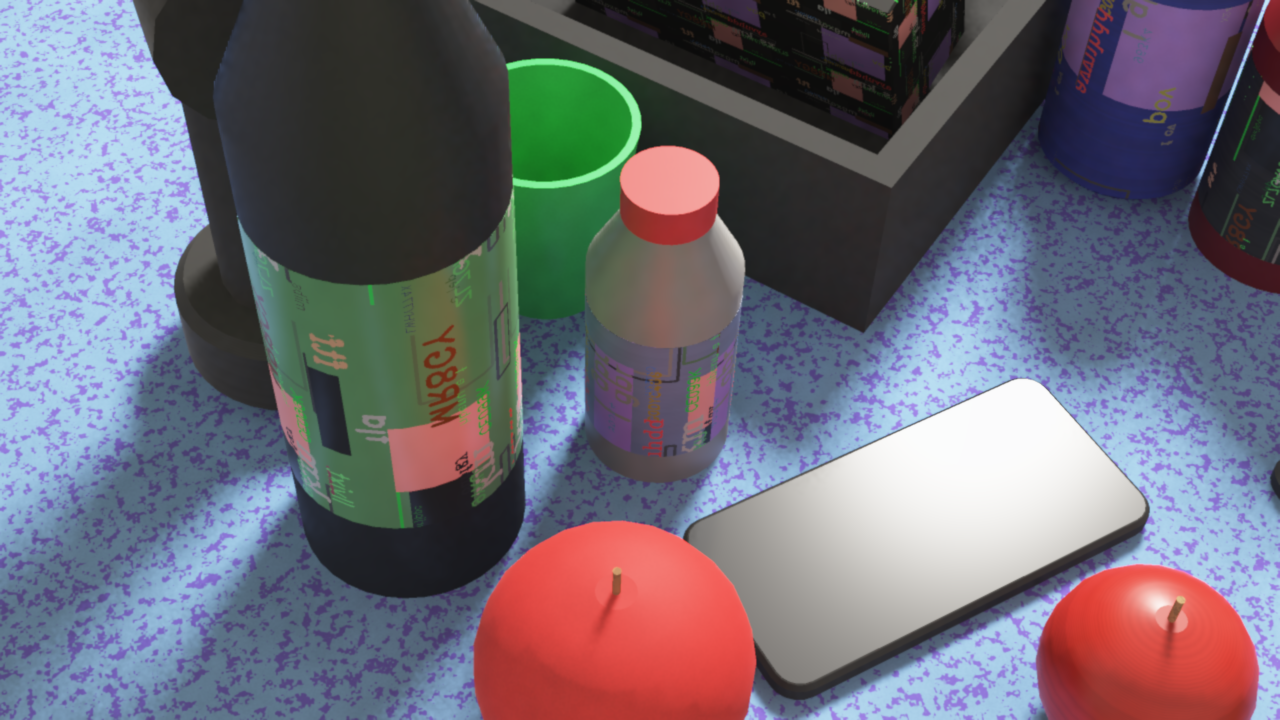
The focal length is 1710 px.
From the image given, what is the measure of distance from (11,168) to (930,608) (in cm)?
40.3

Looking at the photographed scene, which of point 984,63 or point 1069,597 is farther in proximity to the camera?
point 984,63

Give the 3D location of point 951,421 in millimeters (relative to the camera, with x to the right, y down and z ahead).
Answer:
(110, 22, 604)

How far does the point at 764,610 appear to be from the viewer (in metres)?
0.551

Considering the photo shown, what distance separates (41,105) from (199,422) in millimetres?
190

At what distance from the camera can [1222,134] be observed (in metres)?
0.647

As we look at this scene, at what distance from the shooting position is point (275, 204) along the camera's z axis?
1.414 ft

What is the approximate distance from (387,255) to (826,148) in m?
0.209

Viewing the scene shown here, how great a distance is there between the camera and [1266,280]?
2.153 ft

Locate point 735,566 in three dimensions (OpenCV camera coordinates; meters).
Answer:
(0.031, 0.068, 0.561)

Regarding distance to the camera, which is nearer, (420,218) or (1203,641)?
(420,218)

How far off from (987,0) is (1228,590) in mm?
313

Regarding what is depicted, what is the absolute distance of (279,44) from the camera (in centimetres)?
40.7

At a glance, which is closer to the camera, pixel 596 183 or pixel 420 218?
pixel 420 218

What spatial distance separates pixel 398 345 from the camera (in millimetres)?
465

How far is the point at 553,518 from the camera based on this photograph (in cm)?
58.2

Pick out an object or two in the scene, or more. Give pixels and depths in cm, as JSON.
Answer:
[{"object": "cup", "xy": [561, 144], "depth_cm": 64.0}, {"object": "phone", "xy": [916, 533], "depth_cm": 57.2}]

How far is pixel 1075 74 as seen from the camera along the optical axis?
2.169ft
